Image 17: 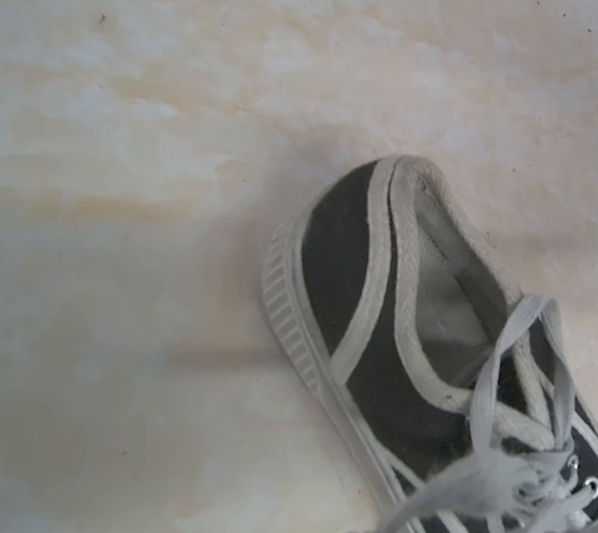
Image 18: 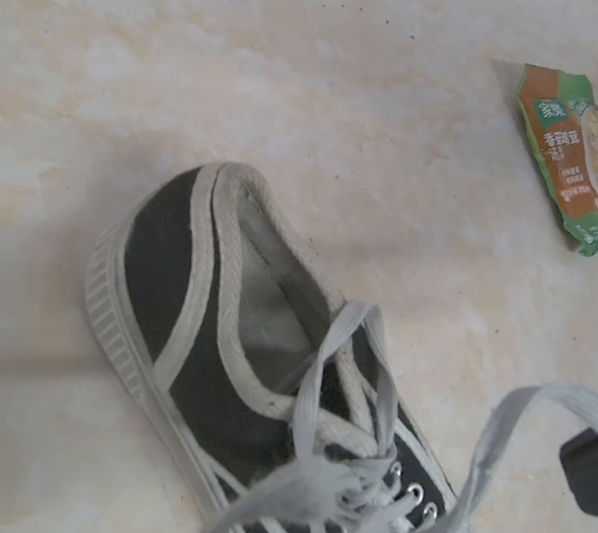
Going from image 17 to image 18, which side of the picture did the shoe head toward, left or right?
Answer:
left
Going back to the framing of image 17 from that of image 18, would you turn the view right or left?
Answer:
left
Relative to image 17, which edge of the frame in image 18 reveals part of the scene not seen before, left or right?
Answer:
right
